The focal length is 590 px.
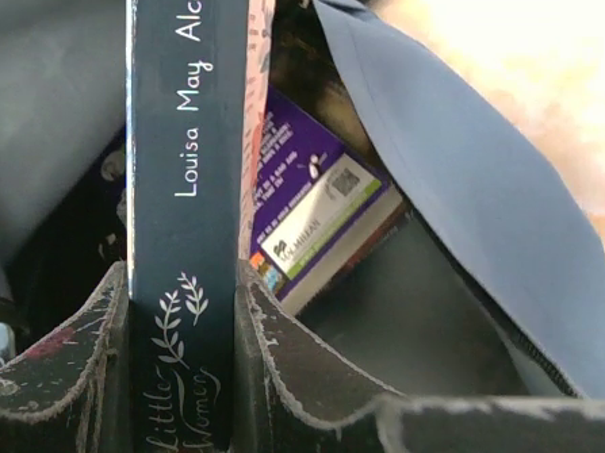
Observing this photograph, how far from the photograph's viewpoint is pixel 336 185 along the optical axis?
1.070ft

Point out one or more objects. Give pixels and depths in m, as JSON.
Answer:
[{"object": "purple book", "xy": [314, 202], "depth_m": 0.329}, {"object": "bag", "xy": [468, 176], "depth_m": 0.263}]

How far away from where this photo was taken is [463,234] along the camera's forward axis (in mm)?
256

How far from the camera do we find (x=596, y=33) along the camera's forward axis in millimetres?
355

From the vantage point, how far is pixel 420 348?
0.342m

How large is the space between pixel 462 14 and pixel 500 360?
22.5 centimetres

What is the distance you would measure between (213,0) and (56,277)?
0.274 meters

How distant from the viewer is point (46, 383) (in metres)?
0.072

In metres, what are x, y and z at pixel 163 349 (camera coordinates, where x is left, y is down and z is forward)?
(0.027, 0.024, 0.113)

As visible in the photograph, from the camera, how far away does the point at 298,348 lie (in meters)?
0.093

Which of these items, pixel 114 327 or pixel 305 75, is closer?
pixel 114 327

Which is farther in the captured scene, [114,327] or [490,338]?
[490,338]

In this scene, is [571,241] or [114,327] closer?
[114,327]

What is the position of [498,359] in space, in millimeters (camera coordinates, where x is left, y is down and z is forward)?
(-97, 67, 321)

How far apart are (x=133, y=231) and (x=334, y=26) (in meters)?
0.213

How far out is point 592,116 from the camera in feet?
1.116

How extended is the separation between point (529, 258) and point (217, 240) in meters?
0.178

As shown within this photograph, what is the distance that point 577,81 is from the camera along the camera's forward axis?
0.351 m
